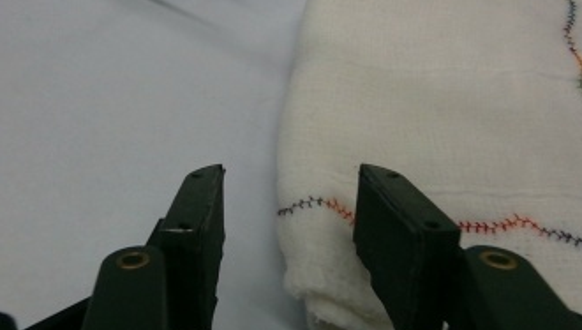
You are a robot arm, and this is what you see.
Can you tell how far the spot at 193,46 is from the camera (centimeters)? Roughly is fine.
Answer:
17 cm.
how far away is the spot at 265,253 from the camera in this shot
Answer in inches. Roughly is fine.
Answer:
5 in.
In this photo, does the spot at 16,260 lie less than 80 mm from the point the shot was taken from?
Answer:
Nope.
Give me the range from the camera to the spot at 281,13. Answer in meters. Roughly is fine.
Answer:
0.19 m.
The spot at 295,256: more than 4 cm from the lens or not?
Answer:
Yep.
